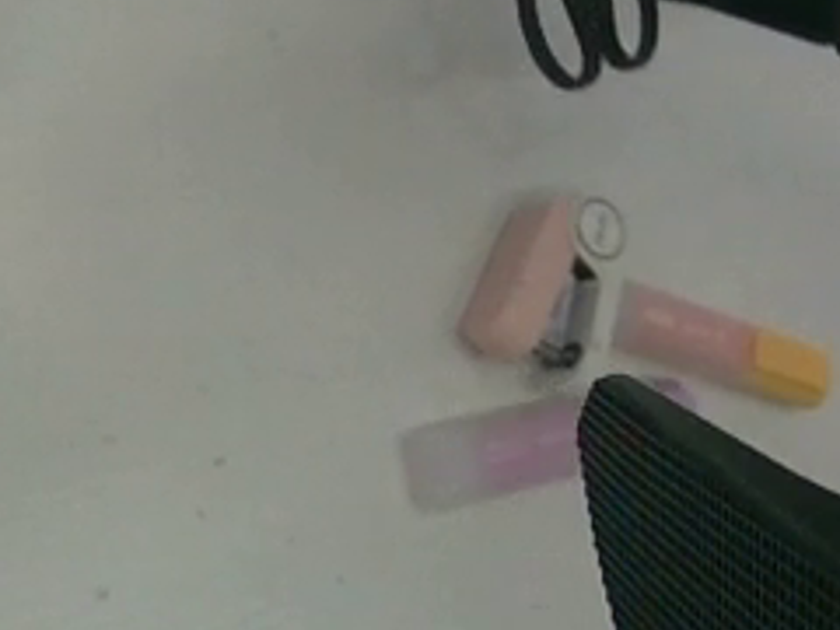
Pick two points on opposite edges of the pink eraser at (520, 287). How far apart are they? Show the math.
Real size: about 5.9 cm
Opposite edges: (489, 355), (562, 196)
Size in the image = sqrt((562 - 489)^2 + (355 - 196)^2) = 175 px
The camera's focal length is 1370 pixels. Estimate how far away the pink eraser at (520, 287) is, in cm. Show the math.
Distance from the camera = focal length * real size / size in the image = 1370 * 5.9 / 175 = 46.2 cm
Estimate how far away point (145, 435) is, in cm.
37.6
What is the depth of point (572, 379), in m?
0.459
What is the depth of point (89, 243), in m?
0.381
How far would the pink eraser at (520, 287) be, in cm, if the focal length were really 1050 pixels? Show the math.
Distance from the camera = focal length * real size / size in the image = 1050 * 5.9 / 175 = 35.4 cm
